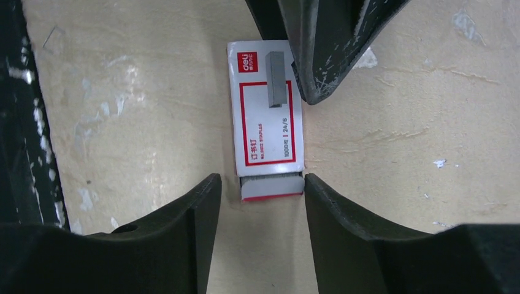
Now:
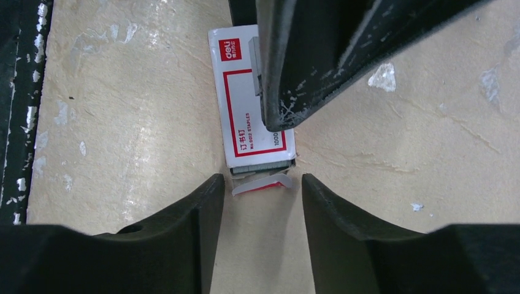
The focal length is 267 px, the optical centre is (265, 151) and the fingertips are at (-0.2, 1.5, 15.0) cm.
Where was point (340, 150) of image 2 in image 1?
[347, 137]
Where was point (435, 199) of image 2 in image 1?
[455, 149]
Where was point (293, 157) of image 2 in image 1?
[301, 169]
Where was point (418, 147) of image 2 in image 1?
[420, 107]
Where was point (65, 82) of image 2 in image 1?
[78, 170]
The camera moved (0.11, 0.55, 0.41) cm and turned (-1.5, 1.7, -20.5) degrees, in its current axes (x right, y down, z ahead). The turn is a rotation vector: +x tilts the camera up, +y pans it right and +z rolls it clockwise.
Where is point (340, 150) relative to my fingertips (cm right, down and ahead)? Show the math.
Same point in image 1: (347, 137)
Lens distortion: small
With the camera's turn undone = (347, 137) rotated by (1.5, -1.7, 20.5) degrees = (340, 158)
Shift in y = 158 - 150 = 8 px, too small to triangulate
Estimated depth ≈ 15.9 cm
Right of the camera = (x - centre x) × depth / focal length = (340 - 265) × 15.9 / 267 = 4.5 cm
Down from the camera = (y - centre y) × depth / focal length = (150 - 151) × 15.9 / 267 = -0.1 cm
Offset = (right, down, depth) - fingertips = (4.5, -0.1, 15.9) - (-0.2, 1.5, 15.0) = (4.7, -1.6, 0.9) cm
Between the fingers? no
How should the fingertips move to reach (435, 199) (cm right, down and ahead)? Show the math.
Same point in image 1: (455, 149)
Lens distortion: small
With the camera's turn undone = (455, 149) rotated by (1.5, -1.7, 20.5) degrees = (433, 206)
Shift in y = 206 - 199 = 7 px, too small to triangulate
Estimated depth ≈ 17.1 cm
Right of the camera ≈ 11.1 cm
Down from the camera ≈ 3.1 cm
Offset = (right, down, depth) - fingertips = (11.1, 3.1, 17.1) - (-0.2, 1.5, 15.0) = (11.3, 1.6, 2.1) cm
Between the fingers? no
